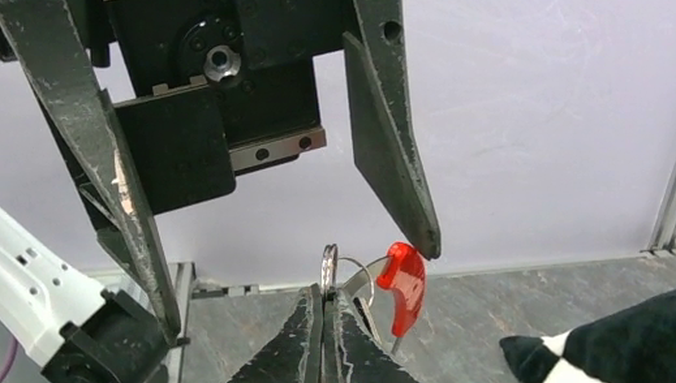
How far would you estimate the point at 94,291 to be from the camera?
1.452 feet

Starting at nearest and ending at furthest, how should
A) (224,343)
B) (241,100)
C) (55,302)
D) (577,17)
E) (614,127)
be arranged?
1. (241,100)
2. (55,302)
3. (224,343)
4. (577,17)
5. (614,127)

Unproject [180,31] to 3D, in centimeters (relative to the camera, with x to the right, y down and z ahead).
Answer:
(-5.9, -5.9, 21.3)

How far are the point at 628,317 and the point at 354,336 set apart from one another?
1.602 feet

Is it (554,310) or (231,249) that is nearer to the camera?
(554,310)

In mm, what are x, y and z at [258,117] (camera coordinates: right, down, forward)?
(-34, -31, 243)

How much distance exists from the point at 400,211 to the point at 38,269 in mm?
336

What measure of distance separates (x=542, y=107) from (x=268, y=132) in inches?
23.72

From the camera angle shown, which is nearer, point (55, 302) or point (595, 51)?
point (55, 302)

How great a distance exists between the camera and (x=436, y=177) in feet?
2.574

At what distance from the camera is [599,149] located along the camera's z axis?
2.635 feet

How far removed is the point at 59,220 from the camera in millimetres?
724

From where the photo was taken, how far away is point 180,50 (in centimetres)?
21.5

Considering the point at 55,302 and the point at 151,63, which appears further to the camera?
the point at 55,302

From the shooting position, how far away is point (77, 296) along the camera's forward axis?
429mm

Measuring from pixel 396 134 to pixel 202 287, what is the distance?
0.610 metres

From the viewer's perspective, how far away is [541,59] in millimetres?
734

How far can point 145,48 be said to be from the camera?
0.694 feet

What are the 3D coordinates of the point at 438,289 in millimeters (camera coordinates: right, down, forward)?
(130, 128, 726)

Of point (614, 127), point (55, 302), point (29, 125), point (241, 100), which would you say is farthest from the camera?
point (614, 127)

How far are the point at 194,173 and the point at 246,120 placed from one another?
3.2cm

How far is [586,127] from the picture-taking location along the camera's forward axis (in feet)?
2.576

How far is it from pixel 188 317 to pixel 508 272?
427mm
